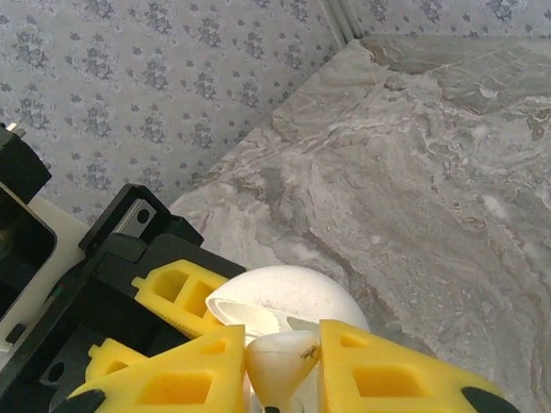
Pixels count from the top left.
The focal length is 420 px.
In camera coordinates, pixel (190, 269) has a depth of 143 mm.
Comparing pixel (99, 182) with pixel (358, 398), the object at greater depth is pixel (99, 182).
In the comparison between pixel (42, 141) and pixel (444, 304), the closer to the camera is pixel (444, 304).
